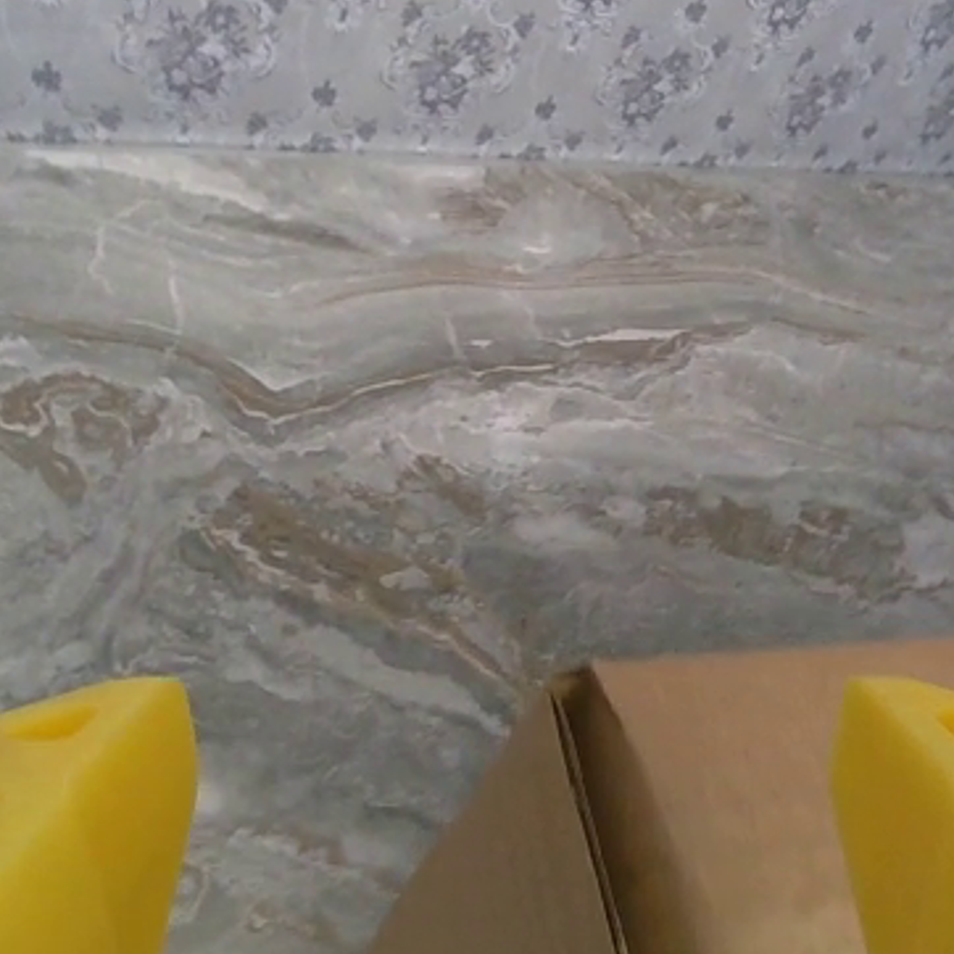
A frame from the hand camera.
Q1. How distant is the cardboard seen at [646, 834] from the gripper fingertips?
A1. 5.0 centimetres.

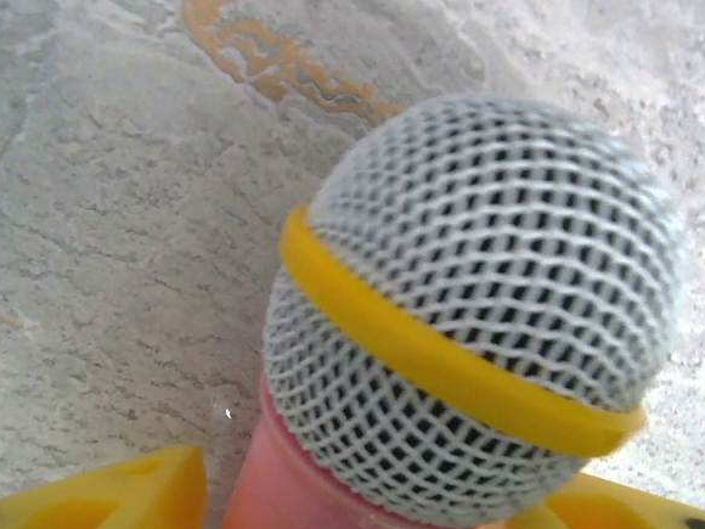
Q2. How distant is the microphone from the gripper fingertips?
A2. 5.5 centimetres.

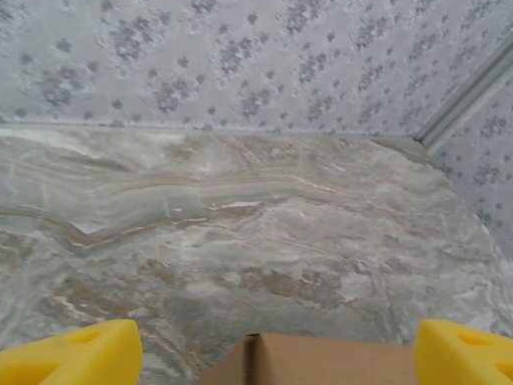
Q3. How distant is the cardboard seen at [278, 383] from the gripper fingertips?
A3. 6.7 centimetres.

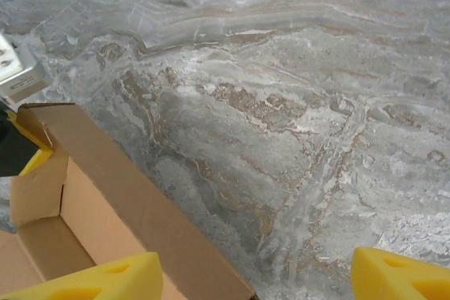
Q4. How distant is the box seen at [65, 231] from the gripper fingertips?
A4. 36.7 centimetres.

